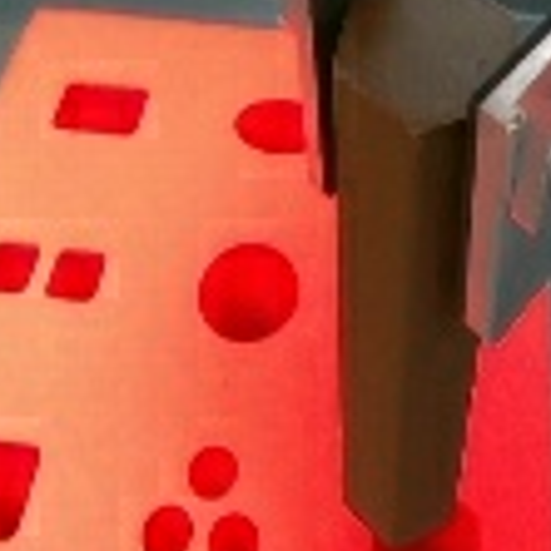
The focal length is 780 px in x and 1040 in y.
For pixel <310, 394> and pixel <280, 131>, whose distance to the camera is larger? Format: JSON Answer: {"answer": "pixel <280, 131>"}
please estimate depth for pixel <464, 265>
Use centimeters. No need to be exact. Format: JSON Answer: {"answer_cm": 14}
Which of pixel <146, 191> or pixel <151, 444> is the shorter distance from the camera? Format: JSON Answer: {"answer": "pixel <151, 444>"}
how far pixel <270, 42> from pixel <280, 131>
Use centimeters. No need to be exact. Format: JSON Answer: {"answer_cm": 3}
Which lies at the greater depth: pixel <315, 424> or pixel <270, 42>? Format: JSON Answer: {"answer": "pixel <270, 42>"}
what's the real distance pixel <146, 191> to pixel <464, 265>
Use centimeters. No need to be exact. Format: JSON Answer: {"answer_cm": 19}
What is the Euclidean distance between pixel <315, 424> and pixel <310, 394>? Use centimeters. No need to be exact. Format: JSON Answer: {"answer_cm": 1}
